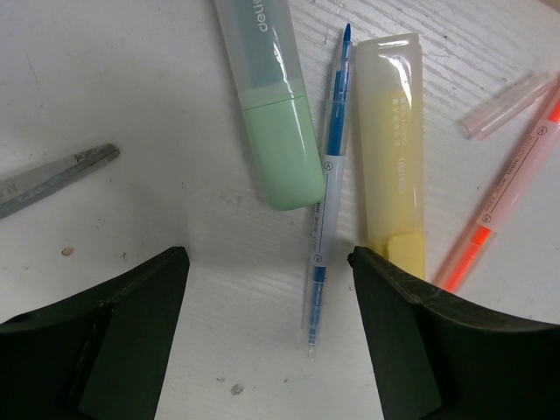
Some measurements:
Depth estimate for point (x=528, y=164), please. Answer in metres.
0.143 metres
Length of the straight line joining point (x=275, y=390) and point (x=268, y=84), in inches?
6.0 inches
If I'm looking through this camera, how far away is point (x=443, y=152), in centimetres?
14.2 centimetres
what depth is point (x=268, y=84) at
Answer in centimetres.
11.7 centimetres
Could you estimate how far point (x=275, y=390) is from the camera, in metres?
0.182 metres
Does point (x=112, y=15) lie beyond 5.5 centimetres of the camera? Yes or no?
yes
